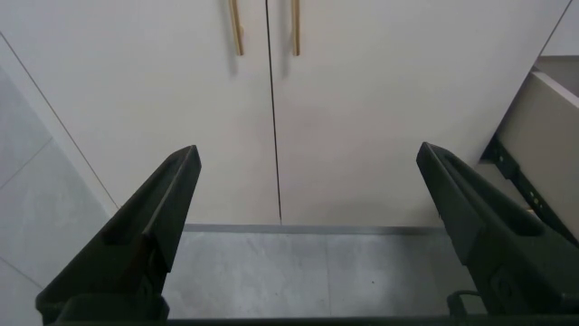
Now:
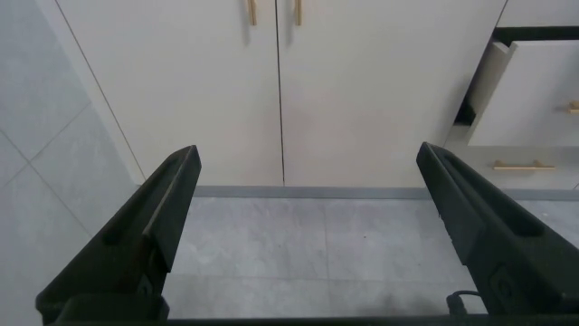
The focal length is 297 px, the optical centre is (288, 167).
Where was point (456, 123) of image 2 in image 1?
[484, 159]
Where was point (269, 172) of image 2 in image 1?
[263, 208]
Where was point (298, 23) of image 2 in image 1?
[296, 53]
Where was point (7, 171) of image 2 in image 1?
out of view
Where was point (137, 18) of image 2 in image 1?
[98, 45]
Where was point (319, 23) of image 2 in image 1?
[323, 52]
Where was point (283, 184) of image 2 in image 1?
[280, 222]
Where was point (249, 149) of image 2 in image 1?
[240, 188]
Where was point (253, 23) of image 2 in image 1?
[241, 53]
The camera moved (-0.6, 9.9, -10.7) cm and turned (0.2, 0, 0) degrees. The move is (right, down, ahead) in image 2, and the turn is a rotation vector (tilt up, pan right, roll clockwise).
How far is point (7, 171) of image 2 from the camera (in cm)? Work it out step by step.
In image 1: out of view, so can't triangulate
Depth ≈ 50.8 cm
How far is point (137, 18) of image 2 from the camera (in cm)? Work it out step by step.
In image 1: (98, 45)
Lens distortion: small
Corrected for the turn = (98, 45) rotated by (-0.2, 0, 0) degrees = (98, 46)
Shift in x = 98 - 137 = -39 px
Pixels from centre = 98 - 288 = -190 px
Depth = (focal length × move right - pixels from centre × move ahead) / shift = (297 × (-0.6) - (-190) × (-10.7)) / (-39) = (-178.2 - 2033) / (-39) = -2211.2 / (-39) = 56.7 cm
